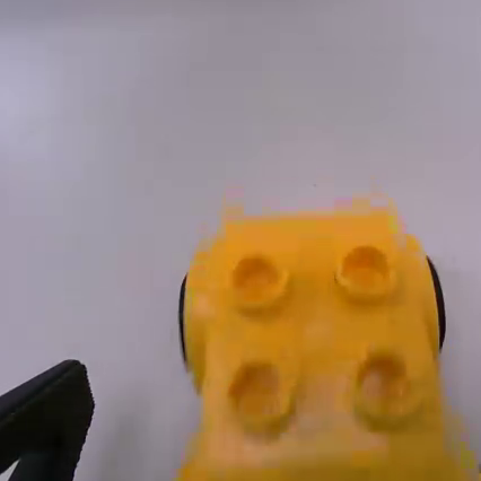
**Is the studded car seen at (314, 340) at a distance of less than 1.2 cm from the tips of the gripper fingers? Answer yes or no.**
No

